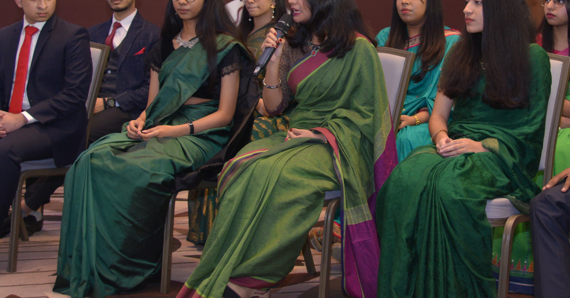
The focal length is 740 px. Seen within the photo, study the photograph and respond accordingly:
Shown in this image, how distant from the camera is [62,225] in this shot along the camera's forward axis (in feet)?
10.2

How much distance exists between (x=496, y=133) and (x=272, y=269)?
94 centimetres

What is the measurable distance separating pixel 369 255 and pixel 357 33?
90 centimetres

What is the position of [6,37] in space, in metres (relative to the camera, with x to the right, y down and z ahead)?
(-1.36, -0.55, 3.75)

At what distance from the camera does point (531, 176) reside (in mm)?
2677

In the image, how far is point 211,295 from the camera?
262cm

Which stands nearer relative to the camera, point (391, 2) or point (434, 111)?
point (434, 111)

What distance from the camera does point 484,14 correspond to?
267 cm

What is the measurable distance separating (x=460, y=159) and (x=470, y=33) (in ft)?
1.74

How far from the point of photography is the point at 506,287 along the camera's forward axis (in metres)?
2.35

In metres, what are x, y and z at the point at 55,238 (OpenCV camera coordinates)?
(-1.26, 0.49, 4.18)

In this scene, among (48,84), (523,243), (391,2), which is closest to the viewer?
(523,243)

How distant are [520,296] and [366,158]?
0.90m

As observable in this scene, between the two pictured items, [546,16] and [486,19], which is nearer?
[486,19]

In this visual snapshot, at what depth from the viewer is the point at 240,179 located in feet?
9.10

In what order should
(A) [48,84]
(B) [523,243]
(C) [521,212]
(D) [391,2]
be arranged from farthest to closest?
(D) [391,2], (A) [48,84], (B) [523,243], (C) [521,212]

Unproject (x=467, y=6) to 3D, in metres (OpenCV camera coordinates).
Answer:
(0.68, -0.53, 2.71)

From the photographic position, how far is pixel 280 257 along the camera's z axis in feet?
8.84

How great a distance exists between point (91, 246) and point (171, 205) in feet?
1.19

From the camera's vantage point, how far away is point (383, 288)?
2449 millimetres

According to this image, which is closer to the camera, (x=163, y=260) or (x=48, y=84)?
(x=163, y=260)

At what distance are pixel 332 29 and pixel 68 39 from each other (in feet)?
4.61

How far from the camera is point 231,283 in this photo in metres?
2.67
